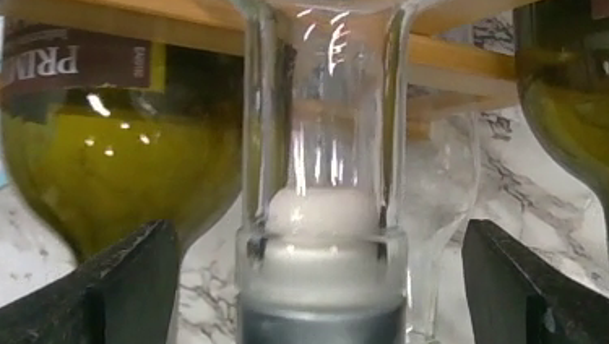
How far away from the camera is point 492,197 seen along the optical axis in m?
0.342

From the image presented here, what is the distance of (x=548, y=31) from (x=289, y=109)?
9.4cm

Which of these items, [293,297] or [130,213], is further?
[130,213]

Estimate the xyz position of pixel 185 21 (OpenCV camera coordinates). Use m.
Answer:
(-0.026, -0.034, 0.158)

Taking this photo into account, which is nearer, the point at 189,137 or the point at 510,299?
the point at 510,299

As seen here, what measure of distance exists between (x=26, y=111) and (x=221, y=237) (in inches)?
7.21

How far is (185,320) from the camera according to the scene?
36.3cm

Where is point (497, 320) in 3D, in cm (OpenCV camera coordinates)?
(3.1, 2.3, 11.1)

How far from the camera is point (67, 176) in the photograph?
0.191m

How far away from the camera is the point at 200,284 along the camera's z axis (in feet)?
1.192

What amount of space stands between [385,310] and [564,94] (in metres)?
0.091

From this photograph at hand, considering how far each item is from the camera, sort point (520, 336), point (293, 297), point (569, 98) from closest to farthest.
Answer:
point (520, 336) → point (293, 297) → point (569, 98)

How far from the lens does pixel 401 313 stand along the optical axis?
131mm

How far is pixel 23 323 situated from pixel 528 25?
0.497ft

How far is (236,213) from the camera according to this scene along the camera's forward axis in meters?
0.361

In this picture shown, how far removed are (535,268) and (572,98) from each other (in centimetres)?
8.8

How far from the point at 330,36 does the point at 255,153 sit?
0.086 feet

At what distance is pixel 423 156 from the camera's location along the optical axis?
1.147 ft

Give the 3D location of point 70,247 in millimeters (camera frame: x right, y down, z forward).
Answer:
(-65, 21, 203)

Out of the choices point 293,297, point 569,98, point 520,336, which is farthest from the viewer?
point 569,98

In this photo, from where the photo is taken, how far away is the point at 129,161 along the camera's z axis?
7.40 inches

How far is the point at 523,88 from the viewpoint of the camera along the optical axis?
198 mm
